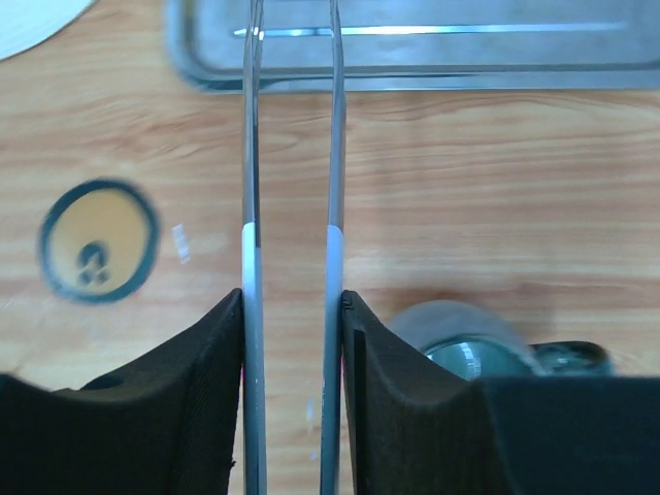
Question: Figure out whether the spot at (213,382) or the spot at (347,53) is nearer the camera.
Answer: The spot at (213,382)

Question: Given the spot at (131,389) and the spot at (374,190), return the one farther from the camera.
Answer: The spot at (374,190)

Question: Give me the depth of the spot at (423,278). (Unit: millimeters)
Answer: 298 mm

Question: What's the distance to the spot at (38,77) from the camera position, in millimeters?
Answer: 298 mm

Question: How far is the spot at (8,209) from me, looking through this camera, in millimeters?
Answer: 301 mm

